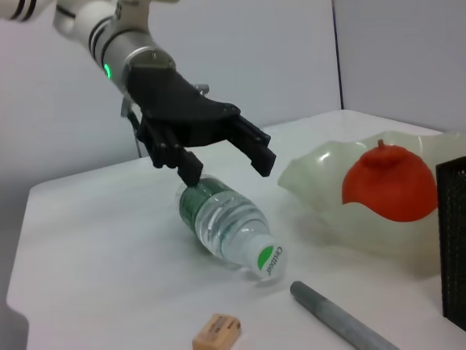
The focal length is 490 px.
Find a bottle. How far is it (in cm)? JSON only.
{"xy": [225, 220], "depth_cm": 42.7}
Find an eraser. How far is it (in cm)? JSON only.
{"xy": [221, 331], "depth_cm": 33.8}
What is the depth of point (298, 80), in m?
0.922
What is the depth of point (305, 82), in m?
0.926
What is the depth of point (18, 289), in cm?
47.2
